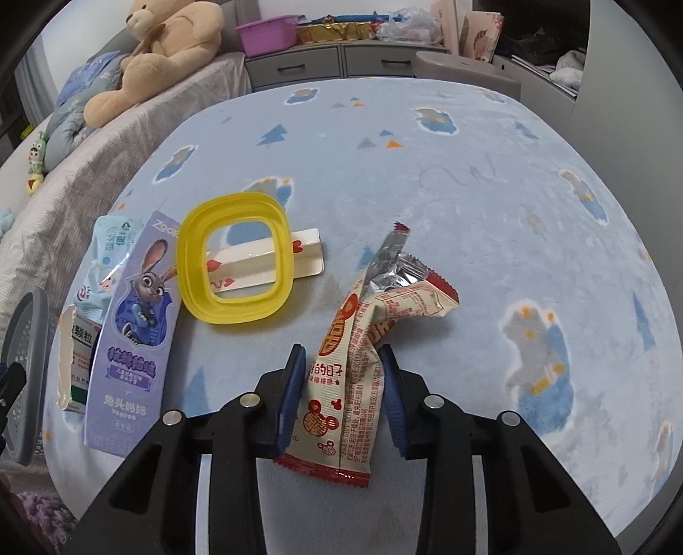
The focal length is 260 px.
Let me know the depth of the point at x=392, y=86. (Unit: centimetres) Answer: 35.0 centimetres.
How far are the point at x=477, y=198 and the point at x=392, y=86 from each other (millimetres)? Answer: 321 millimetres.
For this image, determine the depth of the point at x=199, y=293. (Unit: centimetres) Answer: 14.1 centimetres.
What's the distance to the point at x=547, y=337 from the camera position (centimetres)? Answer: 12.1 centimetres.
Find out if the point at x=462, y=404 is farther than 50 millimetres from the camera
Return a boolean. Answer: True
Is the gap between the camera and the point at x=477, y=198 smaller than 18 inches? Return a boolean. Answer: True
